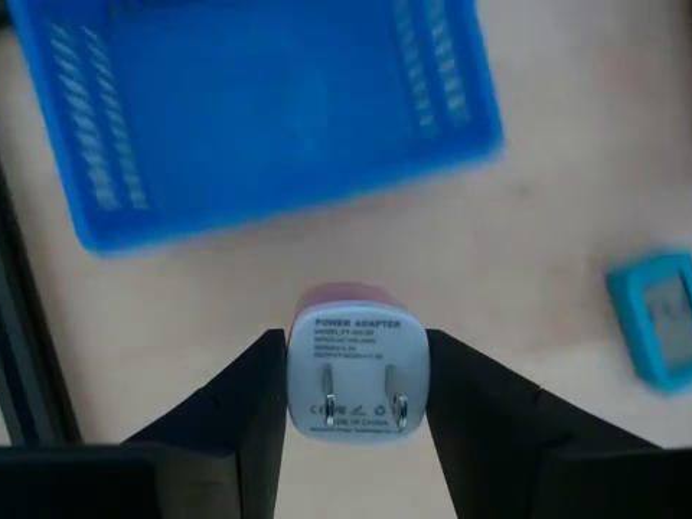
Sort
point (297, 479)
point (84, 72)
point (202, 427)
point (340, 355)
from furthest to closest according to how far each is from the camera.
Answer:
1. point (297, 479)
2. point (84, 72)
3. point (340, 355)
4. point (202, 427)

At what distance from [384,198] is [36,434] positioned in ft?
0.617

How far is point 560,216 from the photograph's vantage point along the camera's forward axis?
0.761 ft

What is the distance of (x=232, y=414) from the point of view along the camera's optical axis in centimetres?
6.5

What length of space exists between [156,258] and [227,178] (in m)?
0.049

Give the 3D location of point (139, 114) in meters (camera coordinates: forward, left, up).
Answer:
(0.203, 0.093, 0.065)

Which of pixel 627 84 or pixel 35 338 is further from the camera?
pixel 627 84

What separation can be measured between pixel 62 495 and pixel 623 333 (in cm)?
26.0

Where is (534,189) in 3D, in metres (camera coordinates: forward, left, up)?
(0.230, -0.089, 0.033)

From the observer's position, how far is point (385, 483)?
0.754 ft

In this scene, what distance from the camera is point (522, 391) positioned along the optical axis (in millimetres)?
76

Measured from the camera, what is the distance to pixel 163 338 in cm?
21.2

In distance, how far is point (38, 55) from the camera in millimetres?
149

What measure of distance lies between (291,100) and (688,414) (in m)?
0.250

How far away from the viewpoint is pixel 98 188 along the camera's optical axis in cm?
16.6

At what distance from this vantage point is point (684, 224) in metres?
0.240

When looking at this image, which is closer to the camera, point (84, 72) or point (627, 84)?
point (84, 72)
